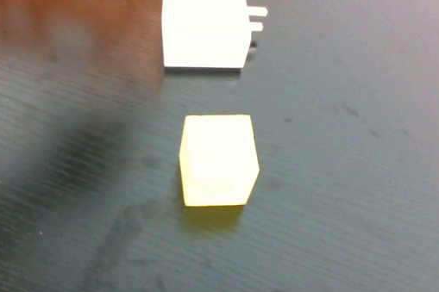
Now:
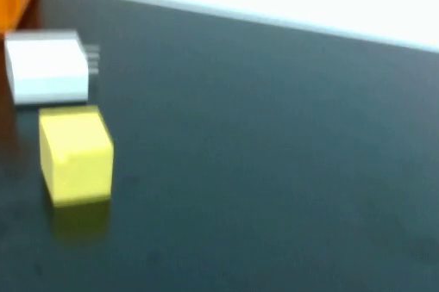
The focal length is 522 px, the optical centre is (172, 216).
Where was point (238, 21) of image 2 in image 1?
out of view
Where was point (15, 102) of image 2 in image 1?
[165, 64]
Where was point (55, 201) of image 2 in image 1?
[187, 203]
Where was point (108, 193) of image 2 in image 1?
[243, 203]
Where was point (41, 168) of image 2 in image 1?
[179, 159]
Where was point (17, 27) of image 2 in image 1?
out of view
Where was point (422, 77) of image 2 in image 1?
out of view
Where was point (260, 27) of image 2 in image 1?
out of view
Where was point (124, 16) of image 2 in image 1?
out of view
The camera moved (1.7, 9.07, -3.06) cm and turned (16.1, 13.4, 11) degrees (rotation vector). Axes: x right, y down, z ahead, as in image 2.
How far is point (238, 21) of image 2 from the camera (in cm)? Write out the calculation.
Match in image 1: out of view, so can't triangulate
Depth ≈ 57.3 cm
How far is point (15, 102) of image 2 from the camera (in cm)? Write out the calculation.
Match in image 1: (165, 64)
Lens distortion: small
Without the rotation = (165, 64) rotated by (-16.1, -13.4, -11) degrees = (28, 228)
Parallax in y = 228 − 102 = 126 px
Pixels from centre = 228 − 216 = 12 px
Depth = (focal length × move down − pixels from centre × move ahead) / parallax = (522 × 9.07 − 12 × (-3.06)) / 126 = (4734.54 − (-36.72)) / 126 = 4771.26 / 126 = 37.9 cm
